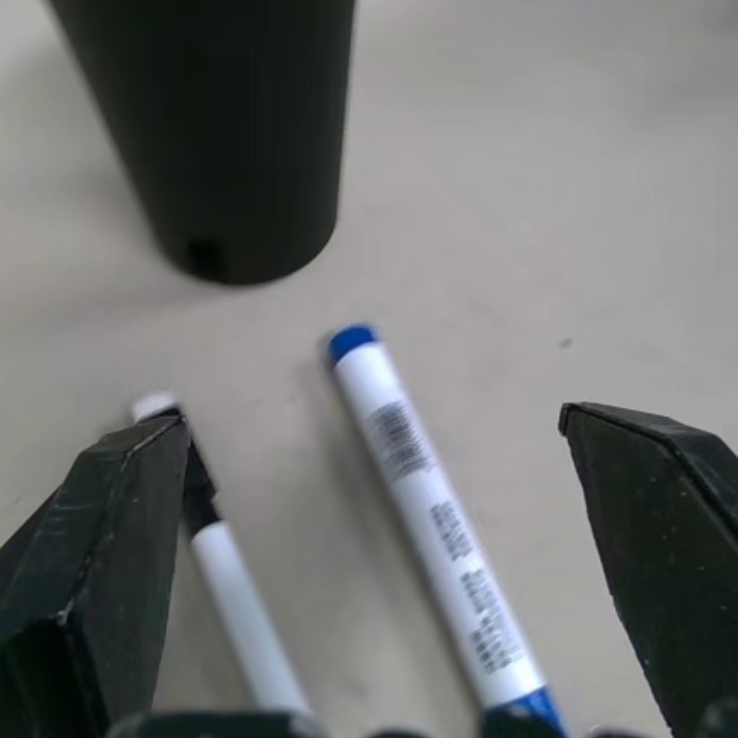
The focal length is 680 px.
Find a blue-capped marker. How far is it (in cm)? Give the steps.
Position in the image: (492, 648)
Endpoints: (415, 547), (467, 522)
Span in the image = sqrt((467 - 415)^2 + (547 - 522)^2) = 58 px
Physical span: about 1.4 cm
Depth = focal length * physical span / span in the image = 680 * 1.4 / 58 = 16.4 cm
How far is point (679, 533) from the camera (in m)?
0.07
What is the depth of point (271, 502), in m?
0.17
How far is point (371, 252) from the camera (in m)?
0.21
